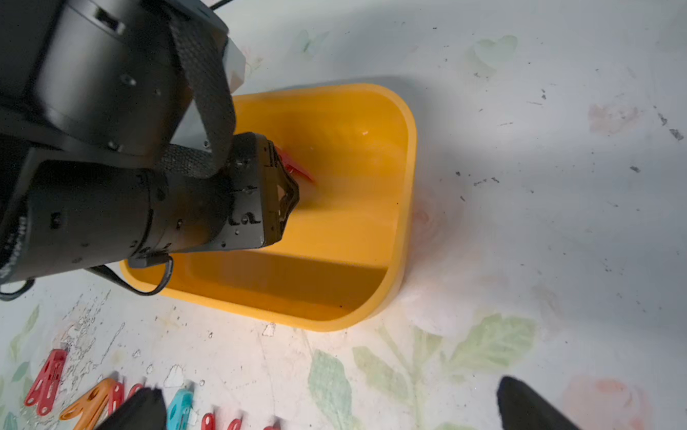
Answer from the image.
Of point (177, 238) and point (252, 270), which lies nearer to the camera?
Point (177, 238)
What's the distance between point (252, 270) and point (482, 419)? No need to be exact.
201mm
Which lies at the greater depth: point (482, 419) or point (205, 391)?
Point (205, 391)
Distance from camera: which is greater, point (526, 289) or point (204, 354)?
Point (204, 354)
